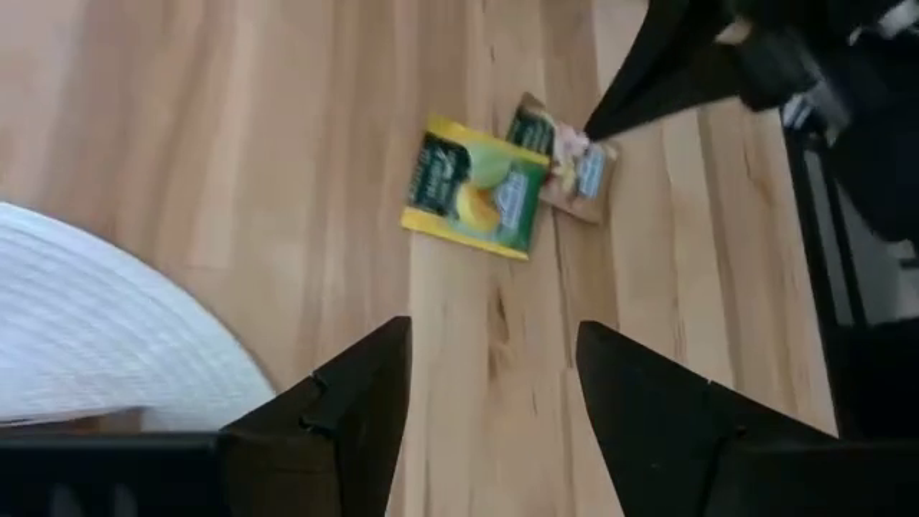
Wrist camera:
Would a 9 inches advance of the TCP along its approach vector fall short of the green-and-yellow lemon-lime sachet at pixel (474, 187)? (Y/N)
N.
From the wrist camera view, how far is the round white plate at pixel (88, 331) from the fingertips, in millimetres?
187 millimetres.
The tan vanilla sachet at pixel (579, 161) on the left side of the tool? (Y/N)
N.
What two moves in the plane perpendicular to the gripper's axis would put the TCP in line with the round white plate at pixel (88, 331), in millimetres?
167 millimetres left; 37 millimetres down.
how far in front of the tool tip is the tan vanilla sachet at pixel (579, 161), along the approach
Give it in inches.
8.3 inches.
